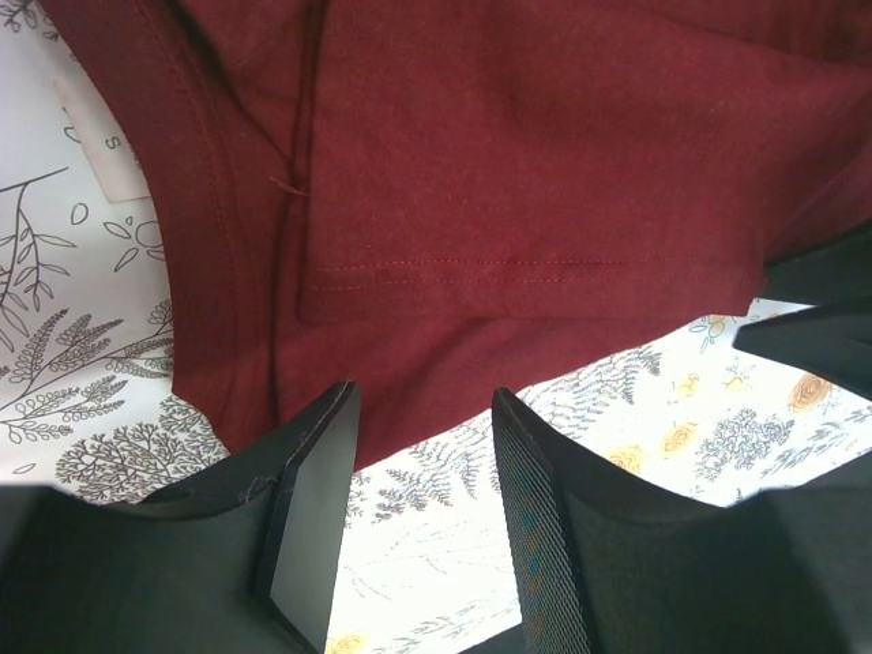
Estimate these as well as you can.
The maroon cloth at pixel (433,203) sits 59 millimetres from the gripper's fingertips.
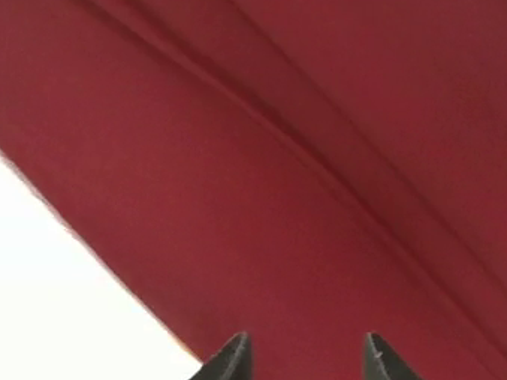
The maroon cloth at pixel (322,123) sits 140 millimetres from the gripper's fingertips.
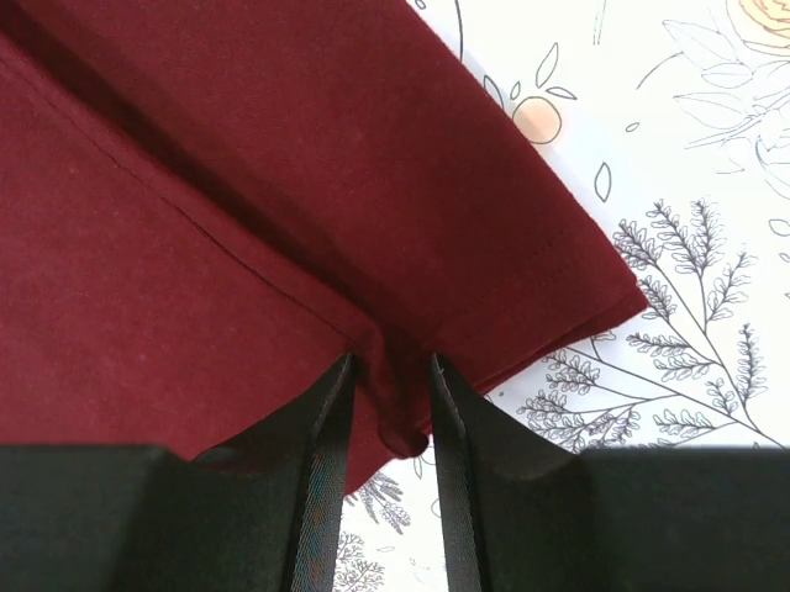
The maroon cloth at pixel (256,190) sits 66 millimetres from the gripper's fingertips.
